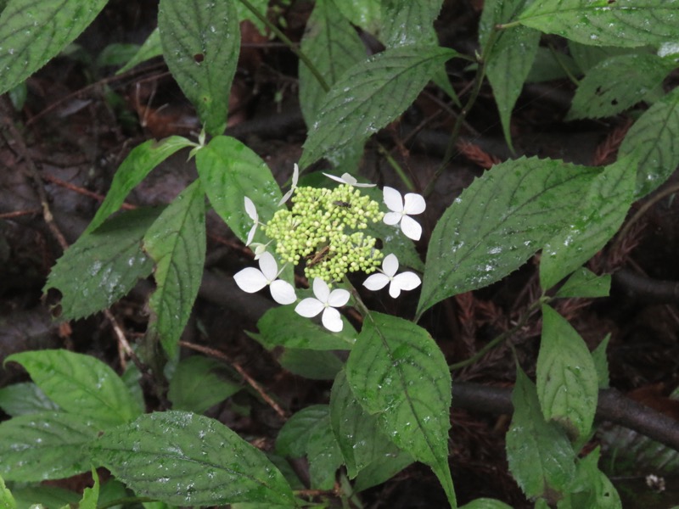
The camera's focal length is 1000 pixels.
Give me the depth of the green leaf near <501, 224>. Give it in cm.
46.1 centimeters

how far between the white sterile floret near <266, 278> and the green leaf near <501, 224>
Give it in cm.
11.3 centimeters

Find the distance between the spot at pixel <350, 87> and the cluster of green flower buds near <327, 232>. Give it in cm.
10.8 centimeters

Based on this photo, what's the distance between the spot at pixel <457, 264> and the spot at pixel <173, 3> (cm)?
18.9 centimeters

How far away from the viewer does the white sterile floret near <266, 278> sit (cm)?
43.0 centimeters

